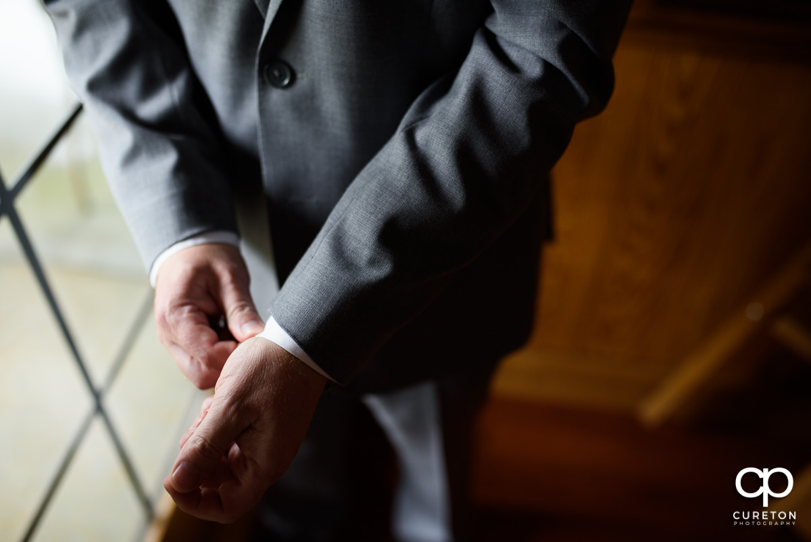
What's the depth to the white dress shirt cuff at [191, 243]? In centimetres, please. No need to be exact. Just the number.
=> 70
